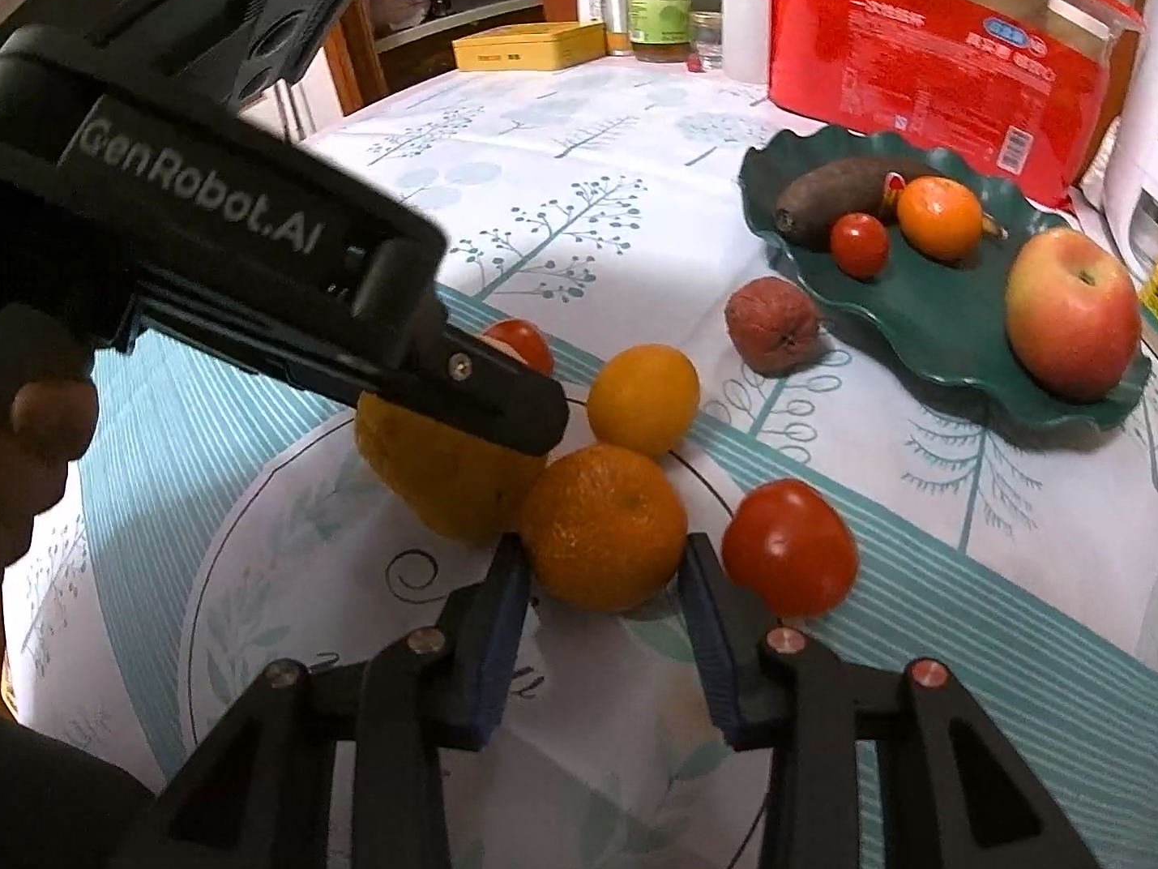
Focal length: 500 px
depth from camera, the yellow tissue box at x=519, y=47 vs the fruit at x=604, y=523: farther
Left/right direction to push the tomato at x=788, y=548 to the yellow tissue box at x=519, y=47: left.
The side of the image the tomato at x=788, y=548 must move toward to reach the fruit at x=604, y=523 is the left.
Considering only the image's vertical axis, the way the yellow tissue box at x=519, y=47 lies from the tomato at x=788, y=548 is up.
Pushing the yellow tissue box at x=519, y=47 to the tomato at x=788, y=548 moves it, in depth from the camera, closer
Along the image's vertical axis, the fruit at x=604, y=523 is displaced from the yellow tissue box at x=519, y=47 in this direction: down.
